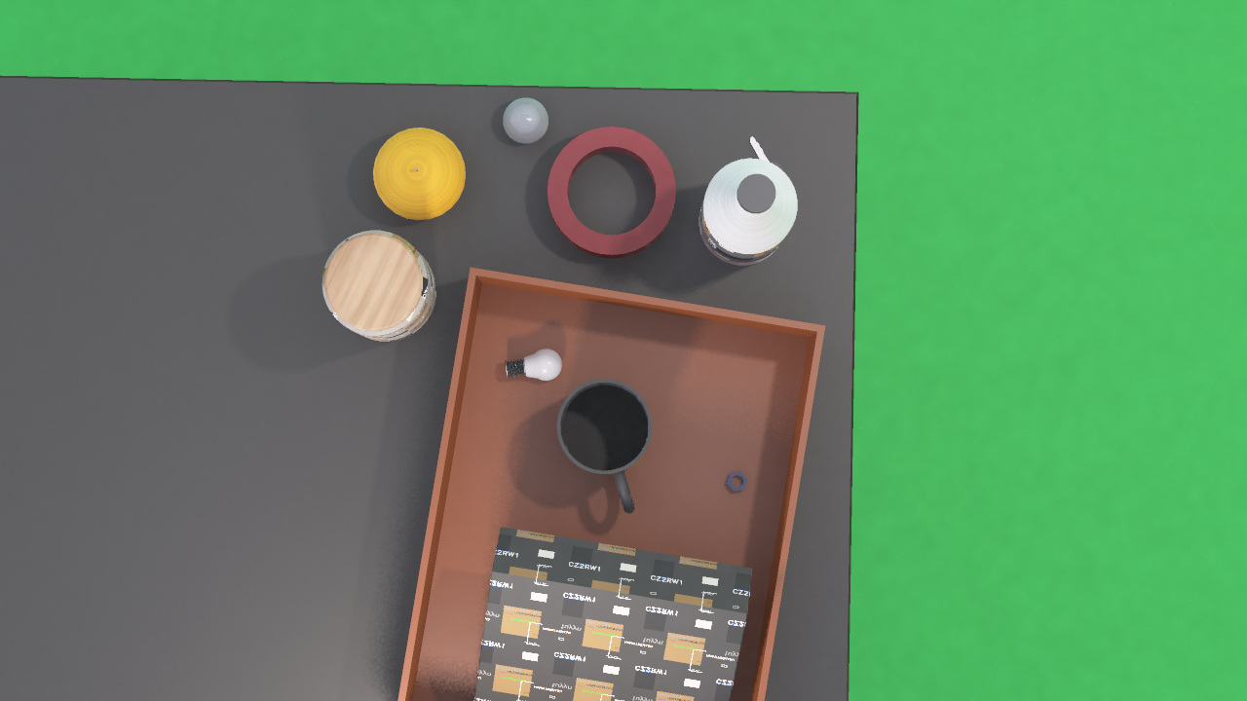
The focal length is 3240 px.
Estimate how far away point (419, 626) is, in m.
2.719
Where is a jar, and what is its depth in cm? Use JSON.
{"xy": [379, 285], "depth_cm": 266.6}
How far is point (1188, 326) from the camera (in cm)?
345.5
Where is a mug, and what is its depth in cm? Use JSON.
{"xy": [605, 430], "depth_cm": 280.8}
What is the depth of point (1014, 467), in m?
3.450
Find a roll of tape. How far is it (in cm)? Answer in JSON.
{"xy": [597, 146], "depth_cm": 277.6}
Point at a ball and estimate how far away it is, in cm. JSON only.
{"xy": [525, 121], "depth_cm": 278.5}
